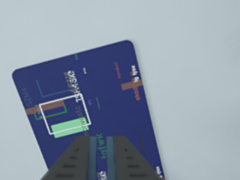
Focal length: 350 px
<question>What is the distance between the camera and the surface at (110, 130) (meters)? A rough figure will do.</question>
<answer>Roughly 0.16 meters</answer>
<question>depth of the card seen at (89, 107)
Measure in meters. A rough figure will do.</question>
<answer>Roughly 0.16 meters</answer>
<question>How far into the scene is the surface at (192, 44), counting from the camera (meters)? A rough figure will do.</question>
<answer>Roughly 0.15 meters</answer>
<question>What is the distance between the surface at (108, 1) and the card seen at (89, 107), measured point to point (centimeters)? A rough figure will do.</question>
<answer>Roughly 5 centimeters</answer>
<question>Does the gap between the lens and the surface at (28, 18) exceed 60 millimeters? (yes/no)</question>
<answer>Yes</answer>
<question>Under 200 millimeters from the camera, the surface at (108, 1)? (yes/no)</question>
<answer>Yes</answer>
